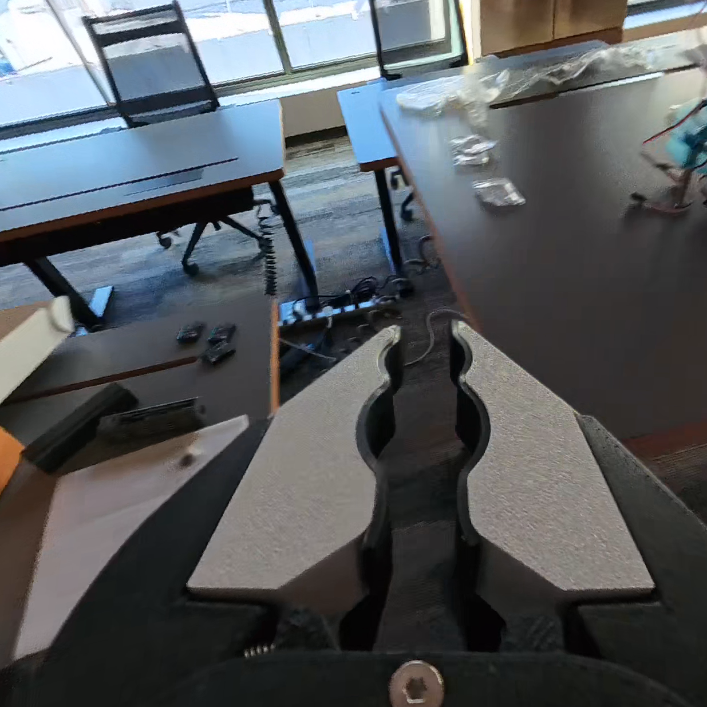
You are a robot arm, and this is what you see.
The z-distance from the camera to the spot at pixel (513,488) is 7.4 cm.
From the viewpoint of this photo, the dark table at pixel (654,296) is 35.2 cm away.
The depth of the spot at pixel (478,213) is 49.3 cm.
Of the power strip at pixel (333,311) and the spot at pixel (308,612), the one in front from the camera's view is the spot at pixel (308,612).
